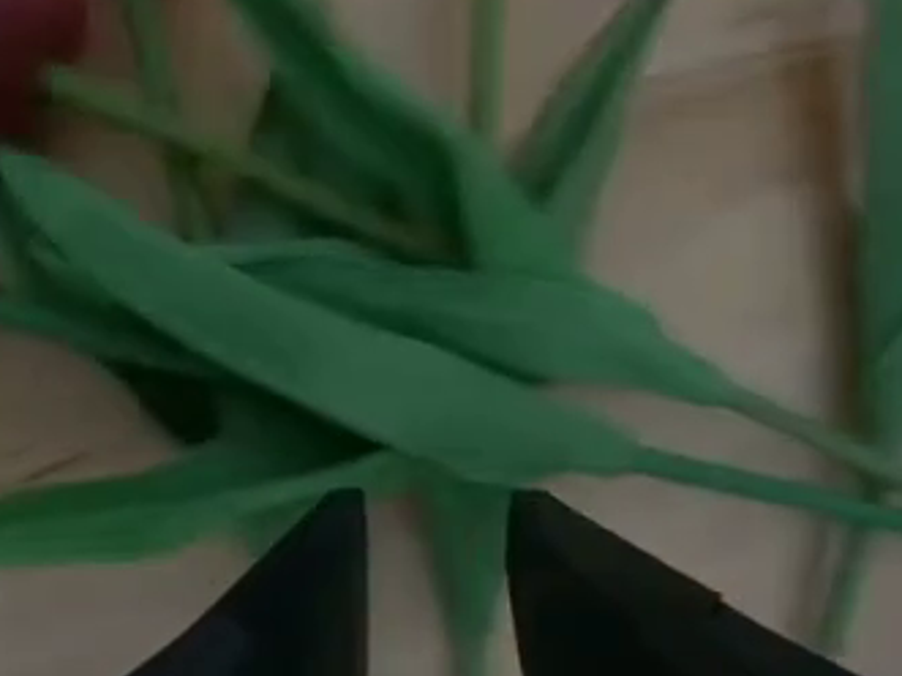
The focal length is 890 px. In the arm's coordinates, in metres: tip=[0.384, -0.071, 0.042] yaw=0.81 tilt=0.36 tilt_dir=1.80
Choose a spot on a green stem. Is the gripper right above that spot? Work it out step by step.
Green stem: pixel (459, 587)
Spot straight below the gripper: (388, 482)
Gap right in the picture ≈ 0.014 m
Gap up in the picture ≈ -0.019 m
Picture right, in the arm's axes = (cos(yaw), sin(yaw)) = (cos(0.81), sin(0.81)) = (0.689, 0.724)
Picture up, in the arm's axes = (-sin(yaw), cos(yaw)) = (-0.724, 0.689)
Move = gap right * picture right + gap up * picture up = 0.014 * (0.689, 0.724) + (-0.019) * (-0.724, 0.689) = (0.023, -0.003) m
Target = tip + move = (0.384, -0.071) + (0.023, -0.003) = (0.407, -0.074) m
Length of the move = sqrt(0.023^2 + (-0.003)^2) = 0.023 m
Lined up (within 0.02 m)? 0.023 >= 0.02, so no
